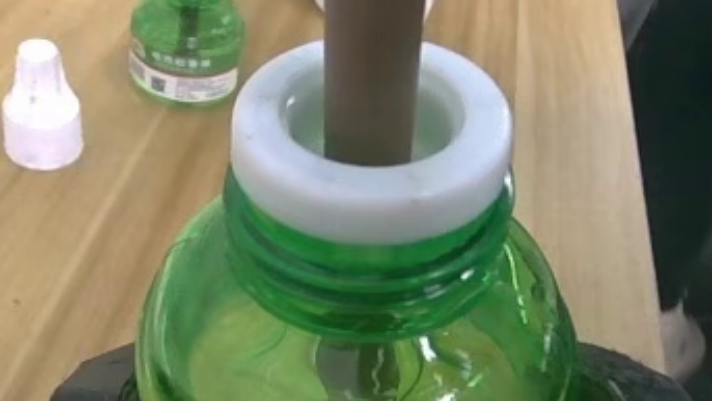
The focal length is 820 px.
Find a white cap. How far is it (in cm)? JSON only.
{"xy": [40, 109], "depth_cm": 25.3}
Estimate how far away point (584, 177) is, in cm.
30.1
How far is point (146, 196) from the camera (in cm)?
26.0
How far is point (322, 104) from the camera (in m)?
0.068
